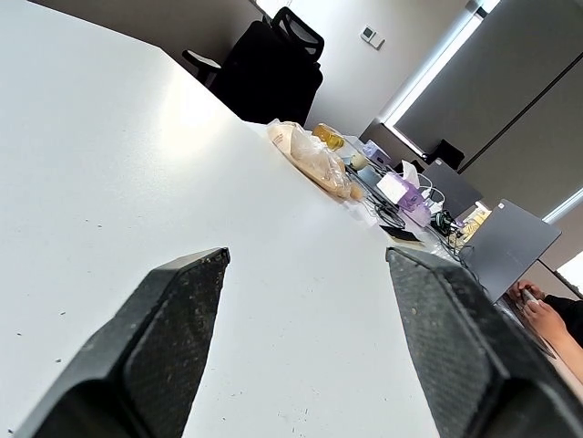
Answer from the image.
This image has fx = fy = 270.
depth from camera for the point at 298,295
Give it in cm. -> 24.1 cm
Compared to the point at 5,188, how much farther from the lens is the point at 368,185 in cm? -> 64.2 cm
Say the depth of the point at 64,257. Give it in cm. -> 14.4 cm
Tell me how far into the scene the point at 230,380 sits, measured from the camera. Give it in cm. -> 15.0 cm
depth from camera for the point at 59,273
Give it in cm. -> 13.7 cm
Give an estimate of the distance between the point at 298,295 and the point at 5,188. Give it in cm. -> 19.9 cm
